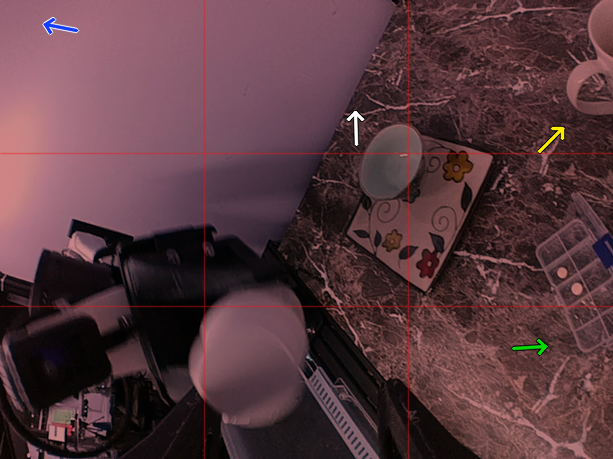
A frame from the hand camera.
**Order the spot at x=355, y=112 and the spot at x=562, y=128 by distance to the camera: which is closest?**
The spot at x=562, y=128.

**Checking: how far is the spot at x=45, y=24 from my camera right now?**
Approximately 41.7 centimeters.

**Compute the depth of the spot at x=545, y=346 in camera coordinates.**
Approximately 26.4 centimeters.

